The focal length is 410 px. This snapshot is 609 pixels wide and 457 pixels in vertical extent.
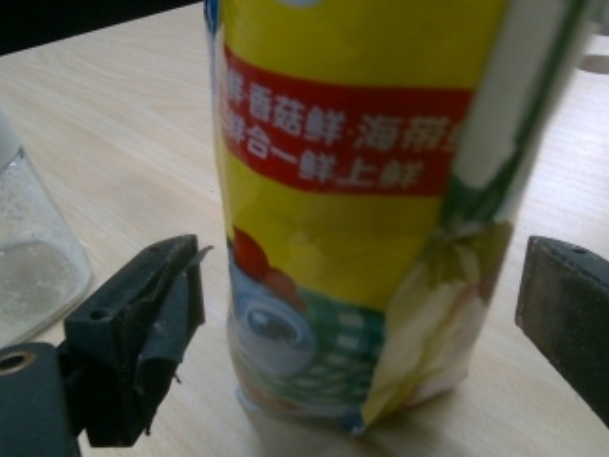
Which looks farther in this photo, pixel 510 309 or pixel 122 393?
pixel 510 309

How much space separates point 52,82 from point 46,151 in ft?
0.483

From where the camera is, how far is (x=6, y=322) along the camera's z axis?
0.163 meters

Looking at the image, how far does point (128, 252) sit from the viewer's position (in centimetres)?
20.8

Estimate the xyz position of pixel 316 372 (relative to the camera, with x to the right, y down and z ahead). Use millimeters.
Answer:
(3, 36, 103)

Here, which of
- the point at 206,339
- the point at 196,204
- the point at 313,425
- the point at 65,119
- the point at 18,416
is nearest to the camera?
the point at 18,416

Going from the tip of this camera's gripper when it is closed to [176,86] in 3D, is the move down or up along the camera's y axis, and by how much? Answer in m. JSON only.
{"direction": "up", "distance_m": 0.135}

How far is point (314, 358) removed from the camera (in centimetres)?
9.9

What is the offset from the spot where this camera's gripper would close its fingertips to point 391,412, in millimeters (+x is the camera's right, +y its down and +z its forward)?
(15, 50, 19)

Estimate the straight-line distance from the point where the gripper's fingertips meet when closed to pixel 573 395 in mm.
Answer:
88

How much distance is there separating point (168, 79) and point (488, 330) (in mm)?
354

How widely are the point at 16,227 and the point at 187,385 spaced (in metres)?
0.088

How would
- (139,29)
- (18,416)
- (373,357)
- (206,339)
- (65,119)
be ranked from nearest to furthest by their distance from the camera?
(18,416)
(373,357)
(206,339)
(65,119)
(139,29)

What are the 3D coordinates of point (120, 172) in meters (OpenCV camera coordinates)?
(-0.118, -0.036, 0.270)

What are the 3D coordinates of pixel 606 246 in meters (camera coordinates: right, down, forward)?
(0.131, 0.008, 0.173)

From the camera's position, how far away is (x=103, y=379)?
0.218 feet

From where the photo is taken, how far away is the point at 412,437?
0.127 meters

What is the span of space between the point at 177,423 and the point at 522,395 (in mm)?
113

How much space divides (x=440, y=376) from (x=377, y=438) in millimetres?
28

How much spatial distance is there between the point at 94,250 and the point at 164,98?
7.48 inches

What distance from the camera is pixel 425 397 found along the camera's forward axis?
0.131 metres

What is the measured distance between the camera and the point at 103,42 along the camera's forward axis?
492mm

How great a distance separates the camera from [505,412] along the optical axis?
12.6 cm

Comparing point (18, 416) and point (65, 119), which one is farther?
point (65, 119)

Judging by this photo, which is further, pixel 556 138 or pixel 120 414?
pixel 556 138

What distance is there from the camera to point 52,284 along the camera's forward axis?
6.73 inches

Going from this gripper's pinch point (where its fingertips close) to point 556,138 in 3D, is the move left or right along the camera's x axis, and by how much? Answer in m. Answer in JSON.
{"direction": "right", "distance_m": 0.137}
